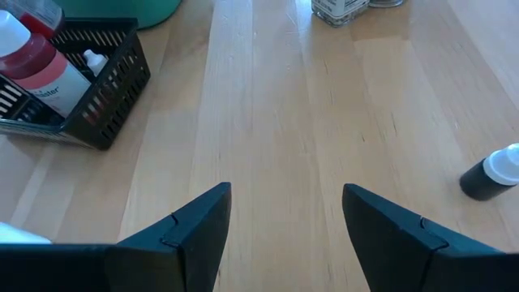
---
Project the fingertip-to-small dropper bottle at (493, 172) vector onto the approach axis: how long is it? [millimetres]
28 mm forward.
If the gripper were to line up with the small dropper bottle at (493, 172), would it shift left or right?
My answer: right.
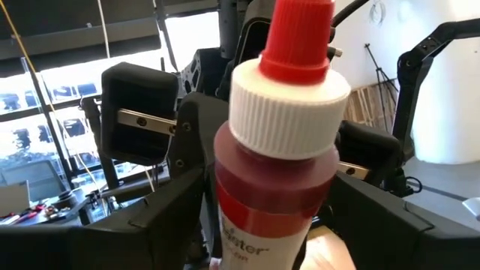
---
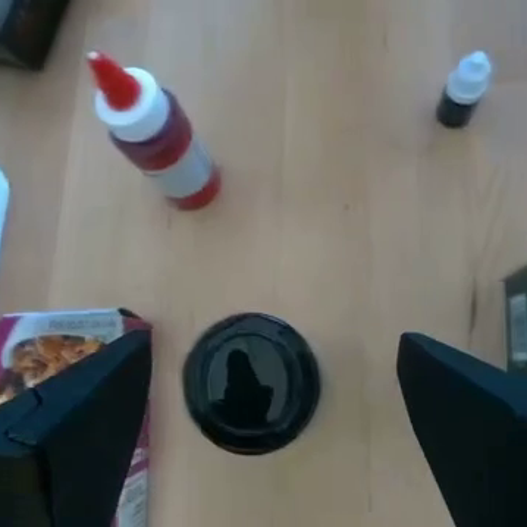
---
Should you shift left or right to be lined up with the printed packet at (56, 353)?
Left, no doubt.
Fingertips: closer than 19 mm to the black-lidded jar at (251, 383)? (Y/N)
N
